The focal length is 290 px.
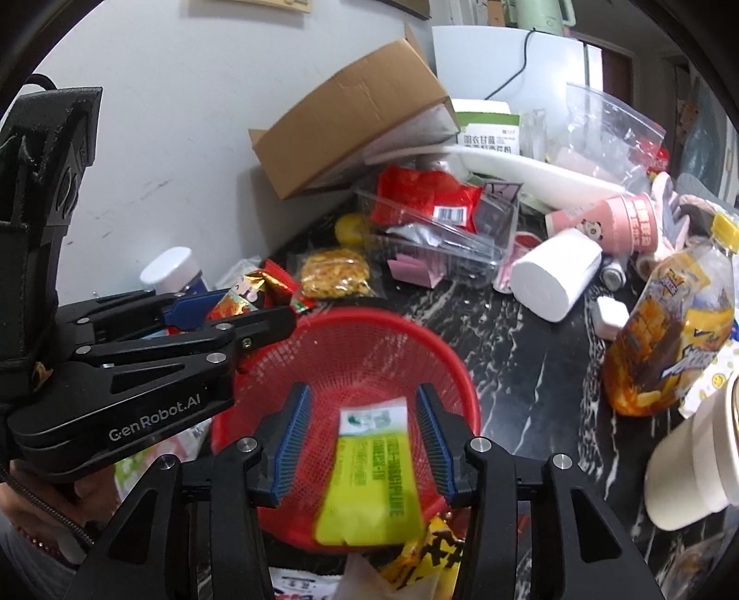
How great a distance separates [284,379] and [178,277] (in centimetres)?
17.1

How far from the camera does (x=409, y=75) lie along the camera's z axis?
203 millimetres

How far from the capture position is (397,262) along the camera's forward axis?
12.58 inches

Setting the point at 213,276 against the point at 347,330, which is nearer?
the point at 347,330

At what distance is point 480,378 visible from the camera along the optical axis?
0.779 feet

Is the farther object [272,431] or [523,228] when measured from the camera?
[523,228]

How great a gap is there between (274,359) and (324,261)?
165mm

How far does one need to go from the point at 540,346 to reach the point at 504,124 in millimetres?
419

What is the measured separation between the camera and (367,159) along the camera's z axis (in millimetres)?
327

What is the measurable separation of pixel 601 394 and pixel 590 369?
0.031m

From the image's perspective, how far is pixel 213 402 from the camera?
3.06 inches

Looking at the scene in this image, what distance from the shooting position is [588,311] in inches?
10.60

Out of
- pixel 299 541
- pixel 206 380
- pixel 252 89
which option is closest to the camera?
pixel 206 380

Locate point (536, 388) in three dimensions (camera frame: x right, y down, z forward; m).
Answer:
(0.158, 0.066, 0.219)

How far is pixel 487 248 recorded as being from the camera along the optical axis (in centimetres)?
29.2

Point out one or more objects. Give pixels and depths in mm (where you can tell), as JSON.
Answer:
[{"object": "red snack packet", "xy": [250, 296], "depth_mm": 141}, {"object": "red mesh basket", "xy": [370, 342]}, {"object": "clear tray", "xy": [439, 231]}, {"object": "white roll", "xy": [554, 277], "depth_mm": 237}, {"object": "green-yellow packet", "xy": [370, 476], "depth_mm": 144}]

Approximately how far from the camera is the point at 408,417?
7.94 inches

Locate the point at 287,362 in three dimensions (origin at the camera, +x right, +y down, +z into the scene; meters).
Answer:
(-0.064, 0.039, 0.229)
